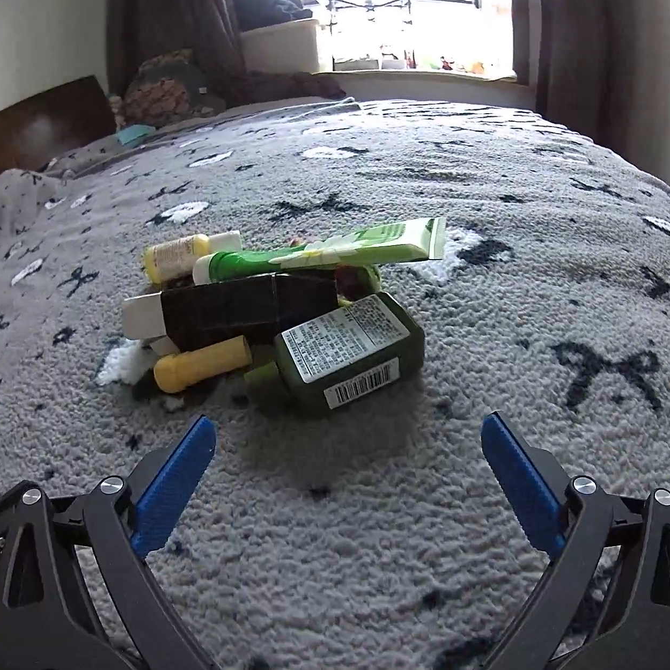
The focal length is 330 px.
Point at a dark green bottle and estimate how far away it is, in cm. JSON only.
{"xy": [365, 346], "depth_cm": 13.8}
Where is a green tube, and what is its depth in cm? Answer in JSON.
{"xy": [413, 240], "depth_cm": 14.8}
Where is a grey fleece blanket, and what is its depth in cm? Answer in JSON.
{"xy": [362, 537], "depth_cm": 10.1}
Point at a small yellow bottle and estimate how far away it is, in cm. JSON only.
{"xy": [165, 262], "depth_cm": 22.5}
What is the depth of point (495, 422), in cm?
9.8
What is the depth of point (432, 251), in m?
0.143
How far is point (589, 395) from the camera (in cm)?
12.9
